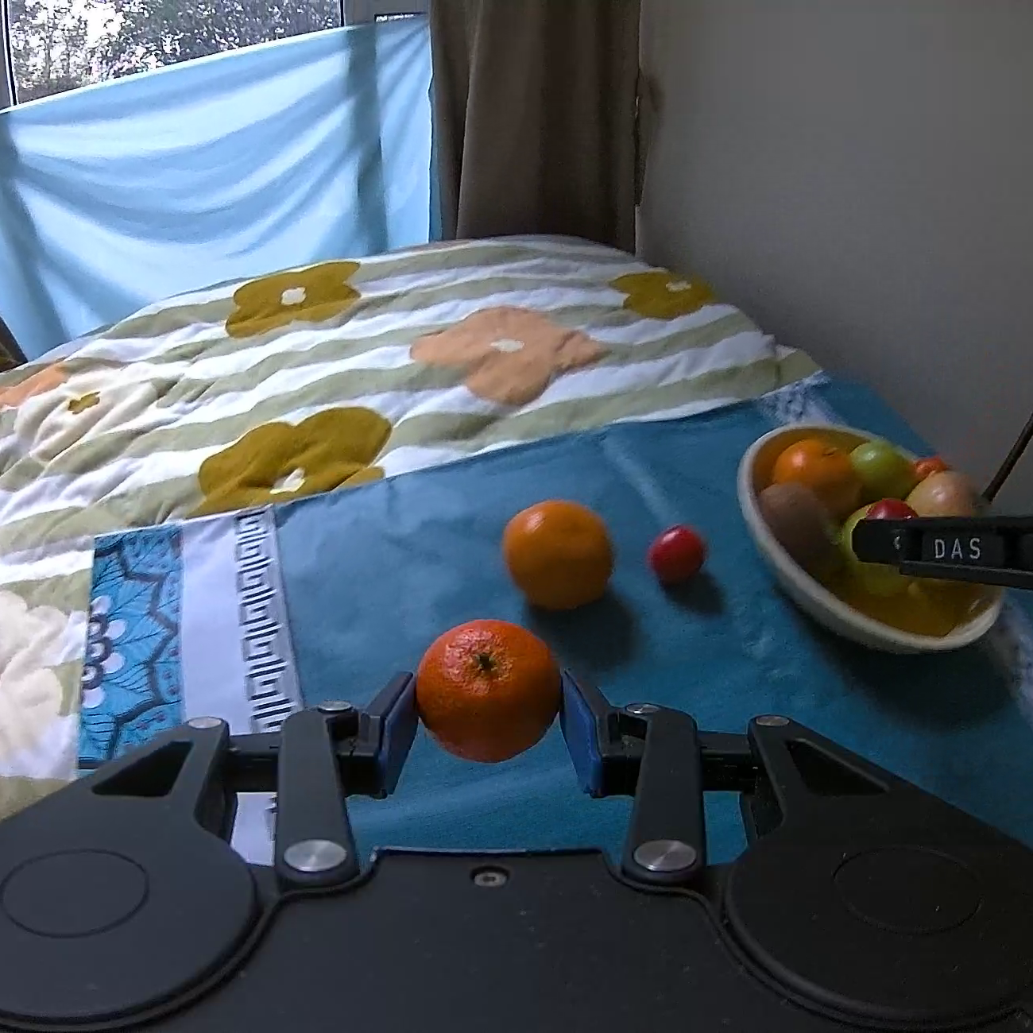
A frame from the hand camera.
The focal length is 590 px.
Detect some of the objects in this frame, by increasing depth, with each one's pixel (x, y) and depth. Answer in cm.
- orange fruit: [487, 690]; 13.1 cm
- green apple: [880, 580]; 28.3 cm
- orange fruit: [559, 554]; 28.7 cm
- brown kiwi: [796, 516]; 29.6 cm
- small red fruit: [678, 552]; 31.1 cm
- orange fruit: [818, 465]; 32.1 cm
- green apple: [884, 471]; 32.7 cm
- white bowl: [755, 470]; 34.8 cm
- brown curtain: [535, 100]; 111.4 cm

